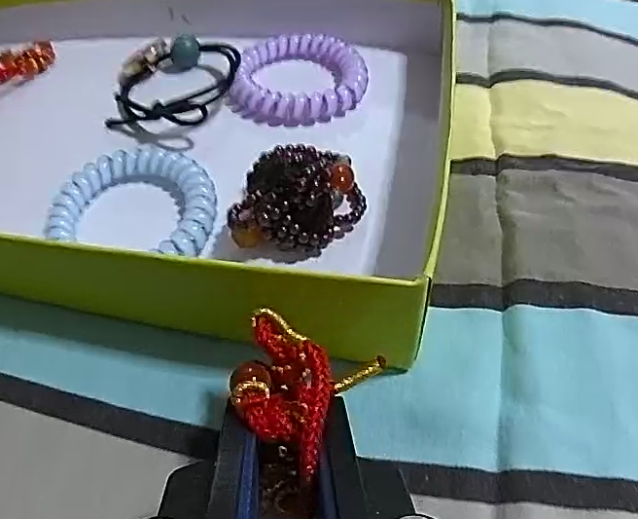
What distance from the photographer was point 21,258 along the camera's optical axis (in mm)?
138

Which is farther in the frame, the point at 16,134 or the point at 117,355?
the point at 16,134

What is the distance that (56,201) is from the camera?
172 millimetres

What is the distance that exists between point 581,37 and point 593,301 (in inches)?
5.76

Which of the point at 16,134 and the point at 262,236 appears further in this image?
the point at 16,134

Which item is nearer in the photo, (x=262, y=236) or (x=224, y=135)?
(x=262, y=236)

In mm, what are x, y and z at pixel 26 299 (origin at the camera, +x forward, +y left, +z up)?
(158, 84, -11)

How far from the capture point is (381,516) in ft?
0.26

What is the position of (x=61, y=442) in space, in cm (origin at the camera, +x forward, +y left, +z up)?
(13.2, 6.3, -4.5)

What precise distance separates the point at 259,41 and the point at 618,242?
16.3 centimetres

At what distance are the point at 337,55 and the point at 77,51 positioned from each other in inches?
4.86

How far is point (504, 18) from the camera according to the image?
0.808ft

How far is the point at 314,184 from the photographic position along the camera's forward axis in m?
0.16

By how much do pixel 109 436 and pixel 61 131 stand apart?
0.13m

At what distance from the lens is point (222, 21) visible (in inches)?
9.53

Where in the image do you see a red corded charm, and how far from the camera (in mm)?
[291,383], 113 mm

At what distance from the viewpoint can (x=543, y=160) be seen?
0.18 meters

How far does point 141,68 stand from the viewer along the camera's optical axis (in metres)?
0.22
